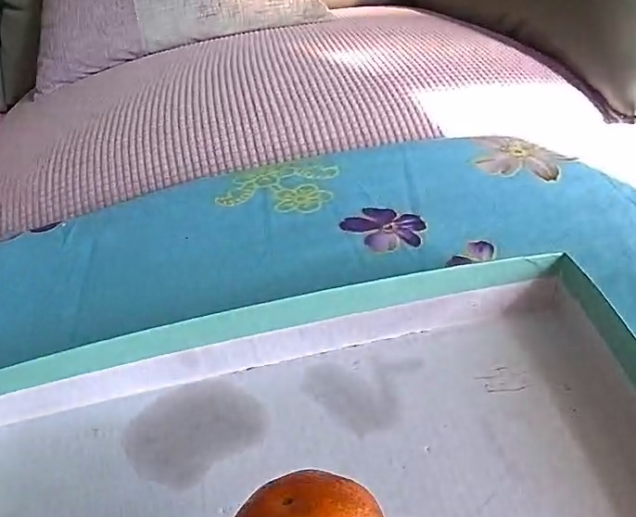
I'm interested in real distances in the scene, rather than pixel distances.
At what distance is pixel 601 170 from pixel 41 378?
0.37 metres

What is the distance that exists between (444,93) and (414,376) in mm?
340

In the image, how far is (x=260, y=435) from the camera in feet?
0.70

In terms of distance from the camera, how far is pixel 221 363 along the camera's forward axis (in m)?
0.24

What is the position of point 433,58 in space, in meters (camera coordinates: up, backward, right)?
(0.206, -0.544, 0.114)

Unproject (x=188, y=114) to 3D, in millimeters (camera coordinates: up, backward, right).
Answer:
(135, -499, -114)

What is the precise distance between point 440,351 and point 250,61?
43.5cm

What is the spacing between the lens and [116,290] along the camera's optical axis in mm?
308

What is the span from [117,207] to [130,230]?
4.2cm

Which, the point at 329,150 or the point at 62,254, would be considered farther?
the point at 329,150

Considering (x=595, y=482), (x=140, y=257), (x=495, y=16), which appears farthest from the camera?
(x=495, y=16)

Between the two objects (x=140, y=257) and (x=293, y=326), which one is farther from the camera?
(x=140, y=257)

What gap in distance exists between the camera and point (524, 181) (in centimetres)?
35.6

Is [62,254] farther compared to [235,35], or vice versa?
[235,35]

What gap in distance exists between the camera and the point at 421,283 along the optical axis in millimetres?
241

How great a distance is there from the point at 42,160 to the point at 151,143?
0.12m

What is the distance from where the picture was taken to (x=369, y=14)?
2.489ft

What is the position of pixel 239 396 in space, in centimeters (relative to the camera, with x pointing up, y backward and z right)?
(-5.7, -23.1, -3.3)

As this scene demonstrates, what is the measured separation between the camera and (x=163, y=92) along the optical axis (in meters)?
0.56

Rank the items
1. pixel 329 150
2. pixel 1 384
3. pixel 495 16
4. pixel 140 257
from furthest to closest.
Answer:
pixel 495 16
pixel 329 150
pixel 140 257
pixel 1 384

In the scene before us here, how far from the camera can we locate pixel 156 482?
7.89 inches

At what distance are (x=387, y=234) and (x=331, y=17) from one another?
53.4cm

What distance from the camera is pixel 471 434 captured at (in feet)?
0.67
